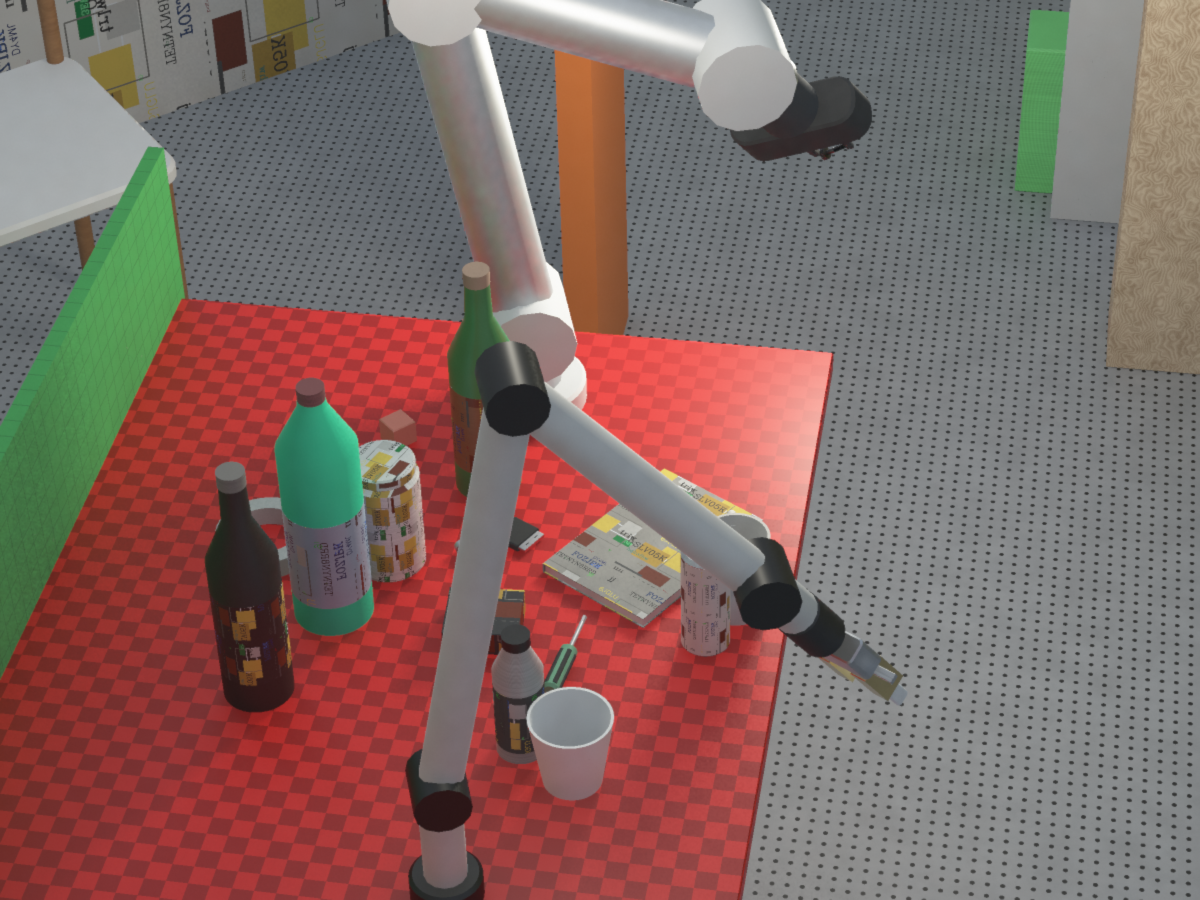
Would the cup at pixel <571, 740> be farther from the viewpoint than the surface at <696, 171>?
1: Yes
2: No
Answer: 2
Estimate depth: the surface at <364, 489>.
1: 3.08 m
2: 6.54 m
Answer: 1
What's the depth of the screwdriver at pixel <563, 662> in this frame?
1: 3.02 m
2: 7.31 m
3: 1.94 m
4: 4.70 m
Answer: 1
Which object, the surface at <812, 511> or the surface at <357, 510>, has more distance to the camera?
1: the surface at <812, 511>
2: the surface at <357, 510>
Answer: 1
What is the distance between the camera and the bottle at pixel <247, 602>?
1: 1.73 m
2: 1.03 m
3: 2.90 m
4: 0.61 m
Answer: 3
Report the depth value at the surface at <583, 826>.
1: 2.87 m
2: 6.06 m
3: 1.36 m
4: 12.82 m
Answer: 1
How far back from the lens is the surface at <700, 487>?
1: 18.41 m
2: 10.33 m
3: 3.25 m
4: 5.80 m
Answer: 3
